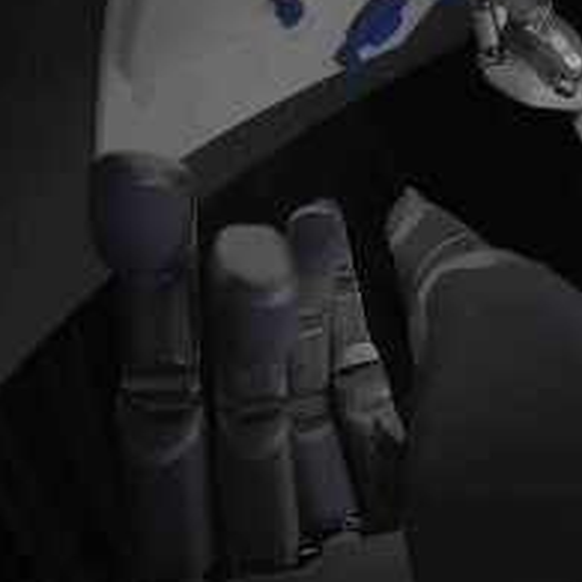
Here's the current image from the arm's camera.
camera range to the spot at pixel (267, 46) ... 255 mm
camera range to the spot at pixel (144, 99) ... 205 mm
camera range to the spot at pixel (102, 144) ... 205 mm
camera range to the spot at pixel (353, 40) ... 321 mm
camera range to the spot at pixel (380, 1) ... 294 mm
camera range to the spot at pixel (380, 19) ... 308 mm
